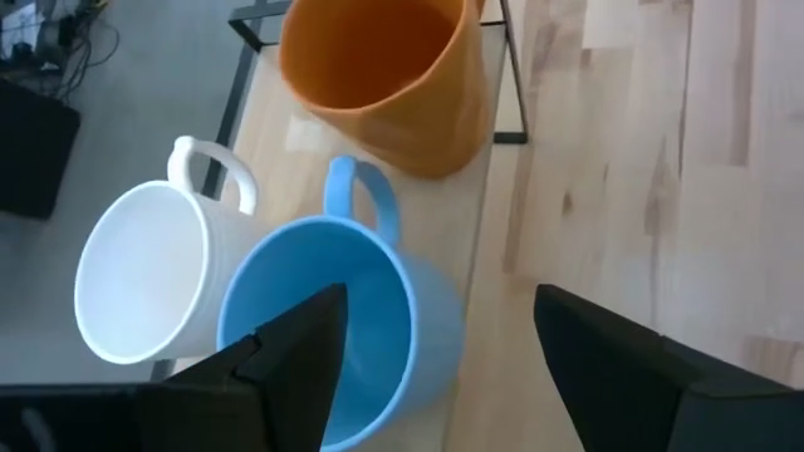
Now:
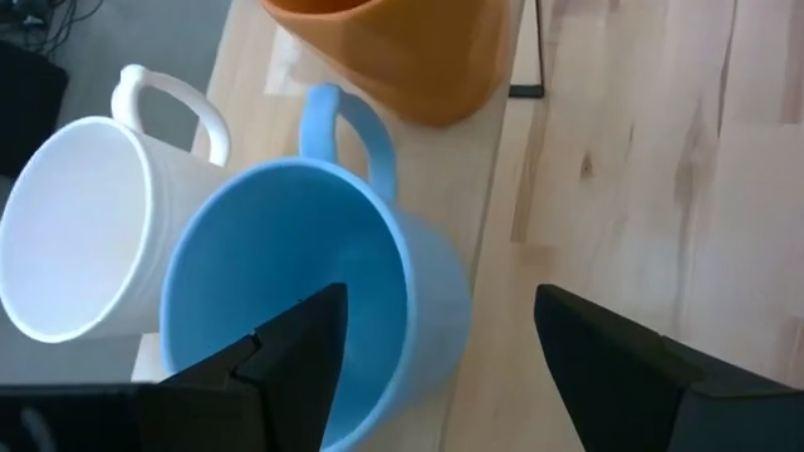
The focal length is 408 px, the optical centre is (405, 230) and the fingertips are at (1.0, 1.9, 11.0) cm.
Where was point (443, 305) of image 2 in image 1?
[441, 328]
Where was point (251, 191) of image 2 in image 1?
[288, 243]
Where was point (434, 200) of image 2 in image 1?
[432, 240]
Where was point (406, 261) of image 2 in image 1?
[410, 293]
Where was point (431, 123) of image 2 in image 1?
[428, 176]
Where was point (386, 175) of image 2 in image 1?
[391, 222]
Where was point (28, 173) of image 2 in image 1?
[101, 226]
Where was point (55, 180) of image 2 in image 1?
[125, 232]
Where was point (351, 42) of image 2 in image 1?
[366, 127]
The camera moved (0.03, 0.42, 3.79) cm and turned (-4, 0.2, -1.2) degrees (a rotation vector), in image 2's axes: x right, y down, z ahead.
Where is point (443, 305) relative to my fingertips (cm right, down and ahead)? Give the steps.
In image 1: (441, 328)
Lens distortion: small
Without the rotation = (441, 328) rotated by (4, -0.2, 1.2) degrees = (437, 299)
Disparity in x = 437 − 443 = -6 px, too small to triangulate
Depth ≈ 12.6 cm
Right of the camera = (x − centre x) × depth / focal length = (443 − 405) × 12.6 / 408 = 1.2 cm
Down from the camera = (y − centre y) × depth / focal length = (305 − 230) × 12.6 / 408 = 2.3 cm
From the fingertips = (right, down, depth) − fingertips = (1.2, 2.3, 12.6) − (1.0, 1.9, 11.0) = (0.2, 0.4, 1.6) cm
Would the fingertips close on that exact spot? maybe
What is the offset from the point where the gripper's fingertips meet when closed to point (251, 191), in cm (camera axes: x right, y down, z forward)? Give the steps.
In image 1: (288, 243)
Lens distortion: small
Without the rotation = (288, 243) rotated by (4, -0.2, 1.2) degrees = (286, 212)
Disparity in x = 286 − 251 = 35 px
Pixels from centre = 286 − 405 = -119 px
Depth = (focal length × move right − pixels from centre × move ahead) / disparity = (408 × 0.03 − (-119) × 3.79) / 35 = (12.24 − (-451.01)) / 35 = 463.25 / 35 = 13.2 cm
Right of the camera = (x − centre x) × depth / focal length = (251 − 405) × 13.2 / 408 = -5.0 cm
Down from the camera = (y − centre y) × depth / focal length = (191 − 230) × 13.2 / 408 = -1.3 cm
From the fingertips = (right, down, depth) − fingertips = (-5.0, -1.3, 13.2) − (1.0, 1.9, 11.0) = (-6.0, -3.2, 2.2) cm
Would the fingertips close on that exact spot? no
